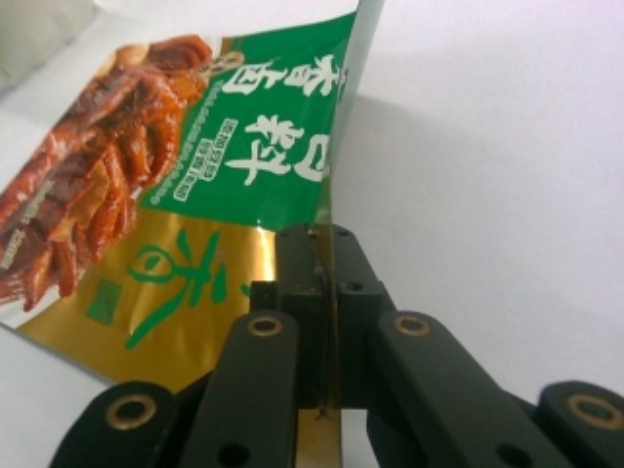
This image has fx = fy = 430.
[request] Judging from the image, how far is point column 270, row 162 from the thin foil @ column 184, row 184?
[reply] 36 millimetres
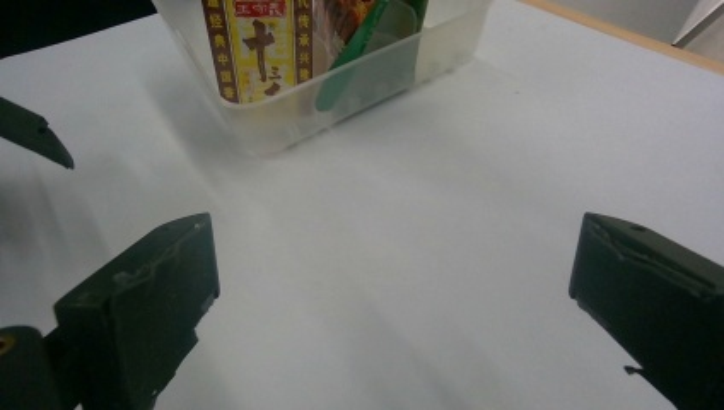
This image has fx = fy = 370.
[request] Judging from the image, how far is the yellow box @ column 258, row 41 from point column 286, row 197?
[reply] 93 millimetres
